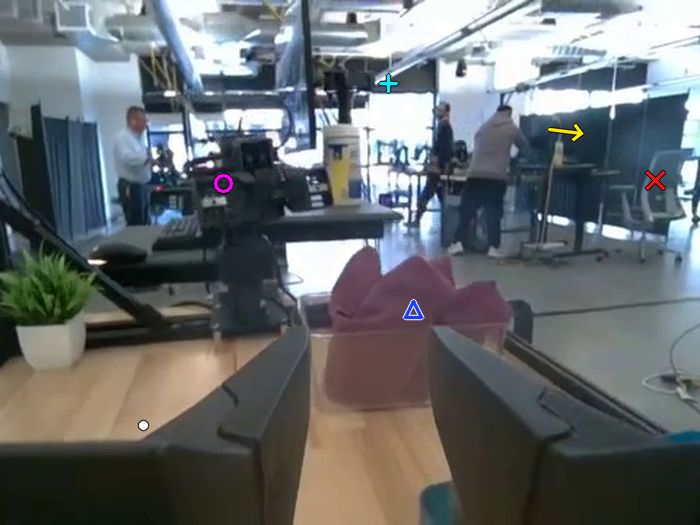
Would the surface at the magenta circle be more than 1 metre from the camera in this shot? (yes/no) no
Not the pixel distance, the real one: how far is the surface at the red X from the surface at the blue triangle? 4.37 metres
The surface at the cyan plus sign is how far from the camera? 4.91 metres
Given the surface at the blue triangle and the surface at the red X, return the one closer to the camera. the surface at the blue triangle
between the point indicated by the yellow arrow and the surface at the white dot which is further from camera the point indicated by the yellow arrow
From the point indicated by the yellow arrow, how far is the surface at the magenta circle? 4.45 metres
